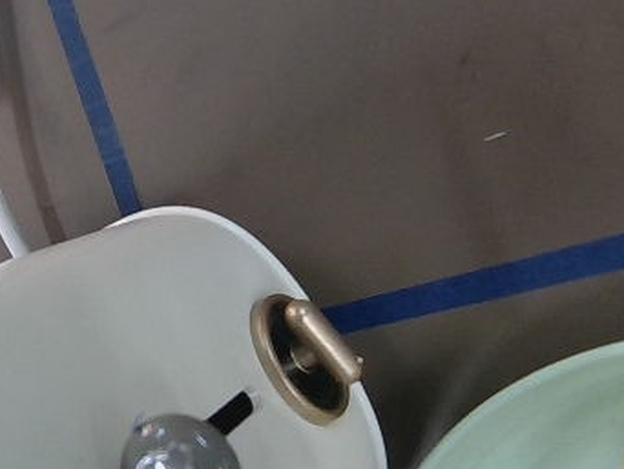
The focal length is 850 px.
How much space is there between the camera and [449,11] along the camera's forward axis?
255 millimetres

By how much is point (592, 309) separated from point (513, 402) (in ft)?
0.12

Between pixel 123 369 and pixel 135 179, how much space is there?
131 millimetres

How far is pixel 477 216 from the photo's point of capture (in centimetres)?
26.3

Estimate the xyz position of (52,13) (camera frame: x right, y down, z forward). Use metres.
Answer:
(-0.093, -0.079, 0.298)

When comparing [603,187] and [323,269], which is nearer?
[603,187]

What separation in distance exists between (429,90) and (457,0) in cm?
2.6

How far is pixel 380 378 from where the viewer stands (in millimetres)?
281

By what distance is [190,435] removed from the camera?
16.1cm

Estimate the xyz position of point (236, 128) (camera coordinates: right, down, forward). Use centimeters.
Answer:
(-2.5, -3.5, 28.3)

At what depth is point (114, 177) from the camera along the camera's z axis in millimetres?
301

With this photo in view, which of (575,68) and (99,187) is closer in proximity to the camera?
(575,68)

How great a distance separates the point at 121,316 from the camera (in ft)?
0.62

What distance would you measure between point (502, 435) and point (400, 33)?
0.12 meters

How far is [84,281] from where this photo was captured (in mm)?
192

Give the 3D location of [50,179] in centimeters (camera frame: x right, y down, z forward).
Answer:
(-9.8, -2.1, 31.0)

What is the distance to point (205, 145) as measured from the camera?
288 millimetres

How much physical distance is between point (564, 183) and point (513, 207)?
0.01 m

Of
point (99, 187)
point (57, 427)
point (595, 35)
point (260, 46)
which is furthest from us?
point (99, 187)

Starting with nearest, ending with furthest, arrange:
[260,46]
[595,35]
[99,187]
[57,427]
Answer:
1. [57,427]
2. [595,35]
3. [260,46]
4. [99,187]

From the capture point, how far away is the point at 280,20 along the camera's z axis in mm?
272

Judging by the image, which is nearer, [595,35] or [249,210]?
[595,35]

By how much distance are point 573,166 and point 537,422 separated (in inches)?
2.93
